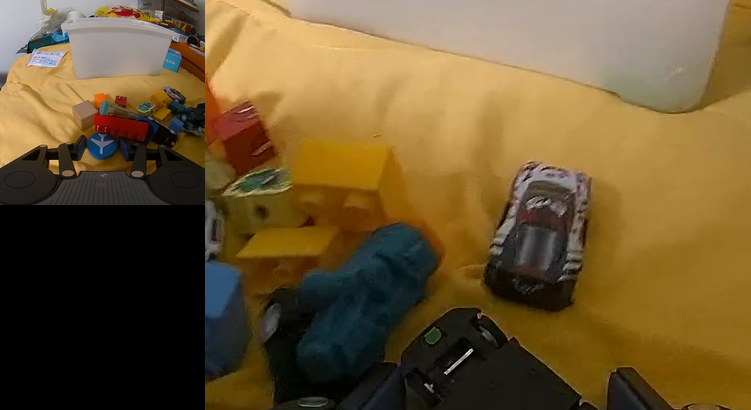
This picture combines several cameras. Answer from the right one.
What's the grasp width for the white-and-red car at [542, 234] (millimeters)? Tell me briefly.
The estimated width of the white-and-red car at [542, 234] is 27mm.
